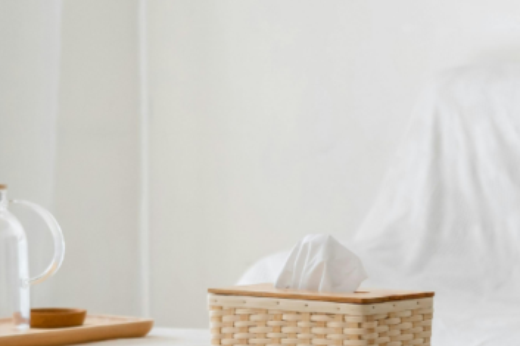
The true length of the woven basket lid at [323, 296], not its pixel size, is 0.7 feet.
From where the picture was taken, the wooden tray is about 6.8 feet away.
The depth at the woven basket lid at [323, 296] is 5.7 feet.
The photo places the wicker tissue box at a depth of 5.8 feet.
